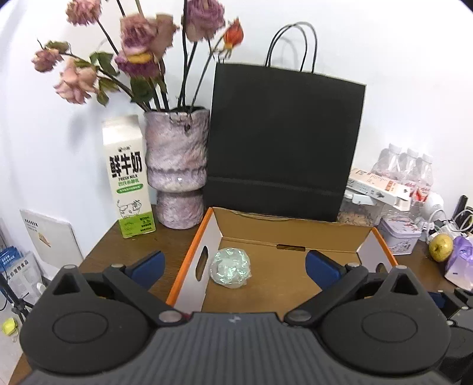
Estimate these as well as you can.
**Centered and lined up on top of the crumpled iridescent plastic ball, would the black paper bag near x=284, y=142 extend past both ends of it?**
Yes

**If someone assumed the black paper bag near x=284, y=142 was exactly as large as the crumpled iridescent plastic ball, would they underestimate or overestimate the size of the black paper bag near x=284, y=142?**
Underestimate

